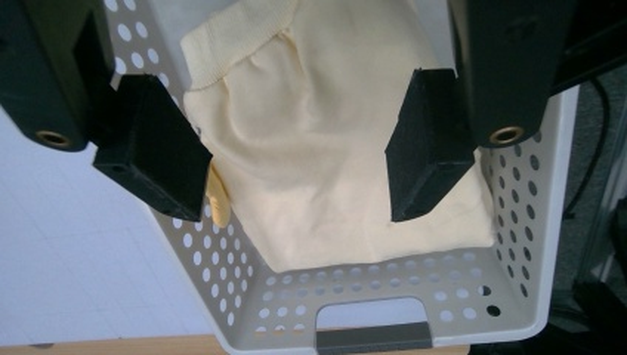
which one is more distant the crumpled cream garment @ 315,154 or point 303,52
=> crumpled cream garment @ 315,154
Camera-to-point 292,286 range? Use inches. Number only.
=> 10.4
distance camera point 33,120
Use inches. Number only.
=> 2.6
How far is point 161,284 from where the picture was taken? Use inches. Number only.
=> 12.7
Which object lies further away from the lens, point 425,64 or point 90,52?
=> point 425,64
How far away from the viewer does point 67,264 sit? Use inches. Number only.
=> 12.6
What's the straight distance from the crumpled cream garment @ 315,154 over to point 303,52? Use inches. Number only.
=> 2.6
